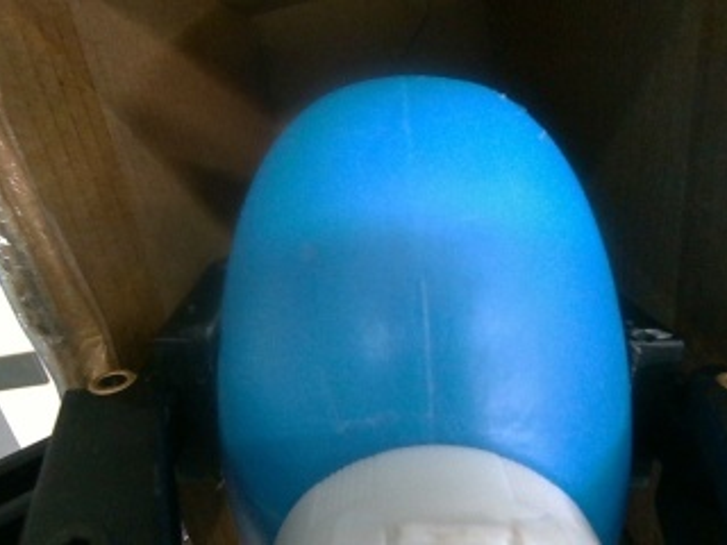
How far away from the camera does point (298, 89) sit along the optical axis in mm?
201

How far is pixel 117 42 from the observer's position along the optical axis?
8.4 cm

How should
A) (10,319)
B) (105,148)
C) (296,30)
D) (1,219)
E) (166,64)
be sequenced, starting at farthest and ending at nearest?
(10,319), (296,30), (166,64), (105,148), (1,219)

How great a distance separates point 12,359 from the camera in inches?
10.80

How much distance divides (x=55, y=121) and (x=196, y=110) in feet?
0.18

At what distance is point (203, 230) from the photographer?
0.337 ft

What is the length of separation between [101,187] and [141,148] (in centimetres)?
1.7

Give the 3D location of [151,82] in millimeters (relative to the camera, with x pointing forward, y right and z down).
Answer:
(95, -42, -37)

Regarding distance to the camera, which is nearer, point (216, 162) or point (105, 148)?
point (105, 148)

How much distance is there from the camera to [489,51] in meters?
0.19

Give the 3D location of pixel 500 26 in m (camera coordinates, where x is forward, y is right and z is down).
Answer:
(0.171, 0.047, -0.085)

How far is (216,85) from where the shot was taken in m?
0.14

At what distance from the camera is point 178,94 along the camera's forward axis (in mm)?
107

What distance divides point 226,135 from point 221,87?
0.01 meters

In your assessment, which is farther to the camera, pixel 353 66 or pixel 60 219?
pixel 353 66

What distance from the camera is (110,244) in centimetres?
7.5

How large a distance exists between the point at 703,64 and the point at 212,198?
0.330 feet

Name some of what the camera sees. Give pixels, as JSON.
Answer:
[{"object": "rounded blue bottle", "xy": [421, 307]}, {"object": "white cap", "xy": [432, 512]}]
